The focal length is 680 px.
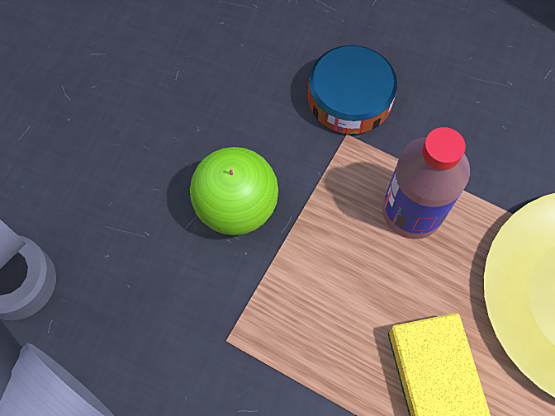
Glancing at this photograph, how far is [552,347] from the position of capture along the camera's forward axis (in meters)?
0.580

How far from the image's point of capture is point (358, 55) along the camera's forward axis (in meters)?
0.657

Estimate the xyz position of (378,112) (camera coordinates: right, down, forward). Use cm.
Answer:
(9.5, -9.0, 63.7)

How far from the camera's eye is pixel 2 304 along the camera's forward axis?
22.35 inches

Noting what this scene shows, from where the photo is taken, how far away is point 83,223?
0.632m

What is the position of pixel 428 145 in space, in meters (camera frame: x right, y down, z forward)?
(0.114, -0.047, 0.511)

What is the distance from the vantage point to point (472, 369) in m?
0.552

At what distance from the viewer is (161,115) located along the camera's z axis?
2.216 feet

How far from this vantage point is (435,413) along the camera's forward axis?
21.21 inches

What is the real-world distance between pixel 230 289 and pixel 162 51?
0.267 meters

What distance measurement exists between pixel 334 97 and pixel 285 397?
0.911 feet

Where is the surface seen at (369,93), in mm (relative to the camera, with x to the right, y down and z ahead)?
(87, -109, 641)

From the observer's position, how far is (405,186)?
54.5 centimetres

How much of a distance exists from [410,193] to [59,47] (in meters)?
0.404

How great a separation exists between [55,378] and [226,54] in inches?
19.20

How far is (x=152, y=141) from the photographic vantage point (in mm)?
665
